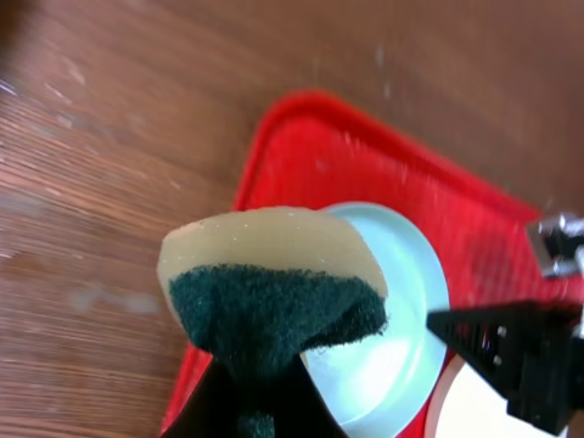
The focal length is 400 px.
Need to know if point (3,287) is further from the camera than point (559,308). Answer yes or no.

No

How much further from the camera does point (565,89) appear to be than point (108,374) (cm)?

21.9 centimeters

Give the depth of point (396,108) relative to the camera. Answer in cm.

33.3 centimeters

If I'm looking through this camera, how far away is point (297,243) (cm)?

8.1 centimeters

